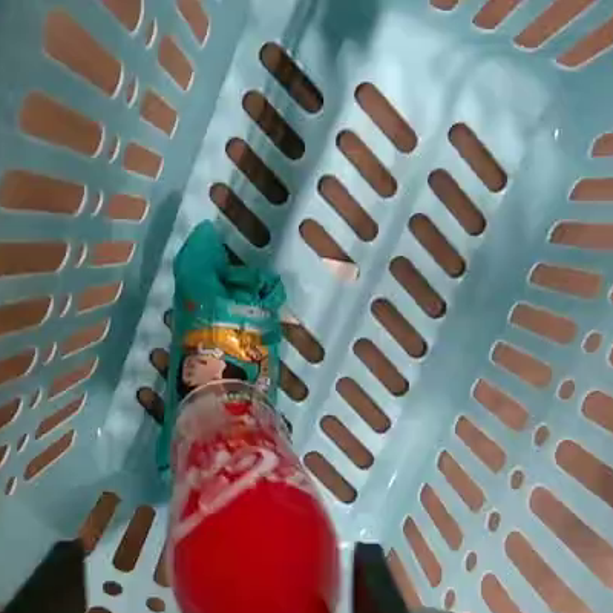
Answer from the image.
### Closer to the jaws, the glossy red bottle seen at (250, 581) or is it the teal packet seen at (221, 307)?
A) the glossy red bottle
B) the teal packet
A

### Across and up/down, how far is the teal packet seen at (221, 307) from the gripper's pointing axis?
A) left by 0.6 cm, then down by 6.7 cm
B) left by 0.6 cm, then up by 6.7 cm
B

